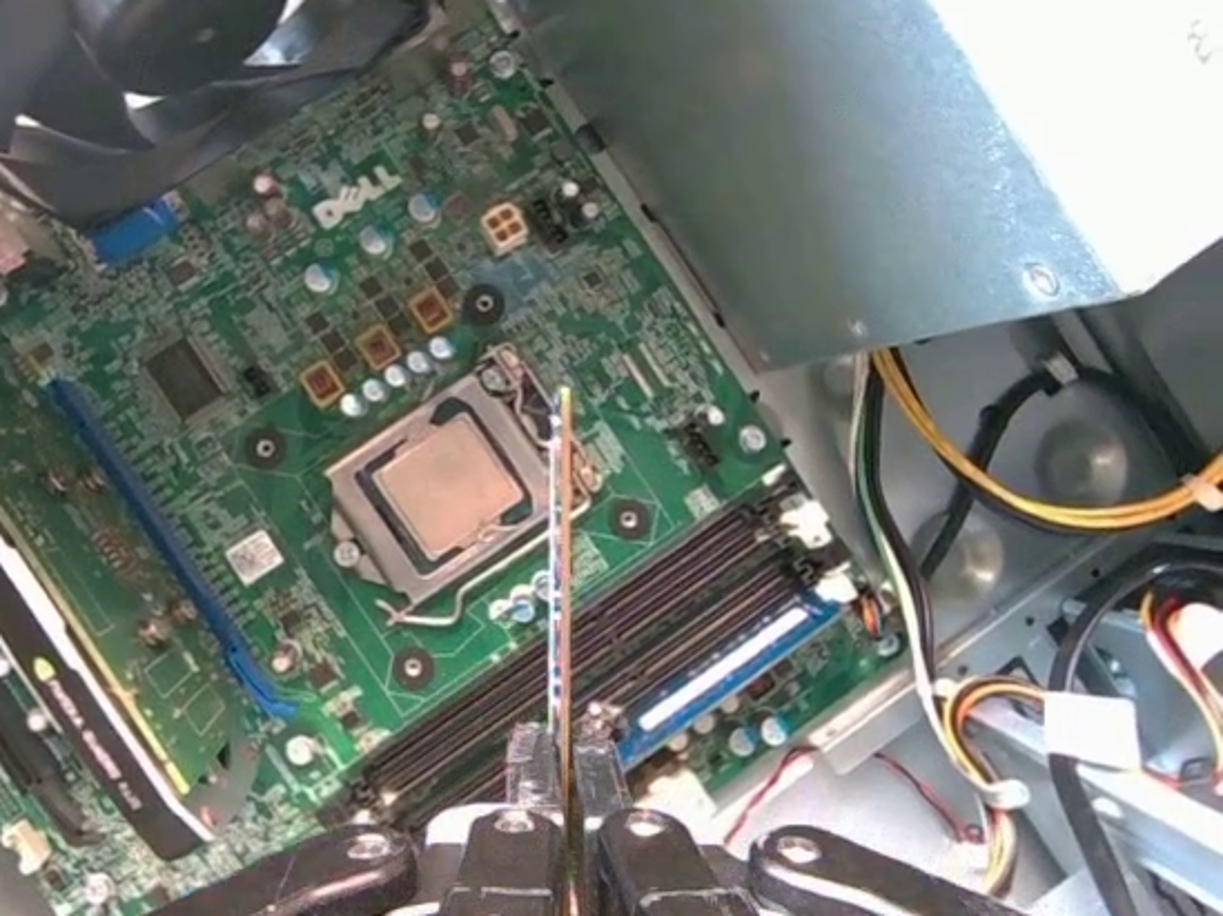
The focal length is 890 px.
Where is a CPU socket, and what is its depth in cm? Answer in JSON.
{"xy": [444, 495], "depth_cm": 24.9}
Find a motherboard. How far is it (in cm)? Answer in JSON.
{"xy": [177, 507], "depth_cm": 24.9}
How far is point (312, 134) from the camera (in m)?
0.26
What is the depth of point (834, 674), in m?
0.26
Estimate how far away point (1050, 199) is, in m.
0.12
